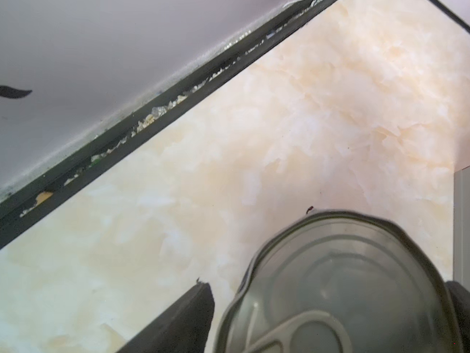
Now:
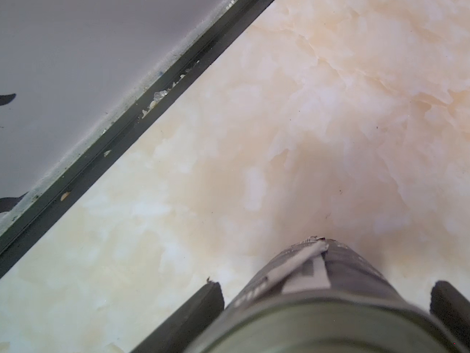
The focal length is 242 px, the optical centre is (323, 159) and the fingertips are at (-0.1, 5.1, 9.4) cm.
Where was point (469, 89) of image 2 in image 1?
[411, 127]
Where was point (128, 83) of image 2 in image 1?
[129, 96]
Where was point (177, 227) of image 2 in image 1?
[180, 217]
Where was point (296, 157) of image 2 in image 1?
[286, 165]
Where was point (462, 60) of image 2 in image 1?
[406, 107]
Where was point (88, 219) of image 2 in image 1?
[92, 207]
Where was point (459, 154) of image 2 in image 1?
[406, 171]
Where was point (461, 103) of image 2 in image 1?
[406, 136]
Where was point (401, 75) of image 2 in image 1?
[366, 112]
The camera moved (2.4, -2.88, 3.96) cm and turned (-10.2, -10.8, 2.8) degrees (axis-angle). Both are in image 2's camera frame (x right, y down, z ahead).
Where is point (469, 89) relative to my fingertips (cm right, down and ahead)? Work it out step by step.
Same point in image 1: (411, 127)
Lens distortion: small
Corrected for the turn = (411, 127) rotated by (10.2, 10.8, -2.8) degrees = (470, 70)
Parallax in y = 70 - 89 = -19 px
Pixels from centre = 70 - 159 = -89 px
Depth = (focal length × move down - pixels from centre × move ahead) / parallax = (242 × (-2.88) - (-89) × 3.96) / (-19) = (-696.96 - (-352.44)) / (-19) = -344.52 / (-19) = 18.1 cm
Right of the camera ≈ 10.8 cm
Down from the camera ≈ -4.9 cm
Offset = (right, down, depth) - fingertips = (10.8, -4.9, 18.1) - (-0.1, 5.1, 9.4) = (10.9, -10.0, 8.7) cm
Between the fingers? no
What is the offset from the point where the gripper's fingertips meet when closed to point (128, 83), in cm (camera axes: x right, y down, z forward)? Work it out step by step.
Same point in image 1: (129, 96)
Lens distortion: small
Corrected for the turn = (129, 96) rotated by (10.2, 10.8, -2.8) degrees = (183, 66)
Parallax in x = 183 - 128 = 55 px
Pixels from centre = 183 - 323 = -140 px
Depth = (focal length × move right - pixels from centre × move ahead) / parallax = (242 × 2.4 - (-140) × 3.96) / 55 = (580.8 - (-554.4)) / 55 = 1135.2 / 55 = 20.6 cm
Right of the camera ≈ -16.6 cm
Down from the camera ≈ -6.1 cm
Offset = (right, down, depth) - fingertips = (-16.6, -6.1, 20.6) - (-0.1, 5.1, 9.4) = (-16.5, -11.2, 11.2) cm
Between the fingers? no
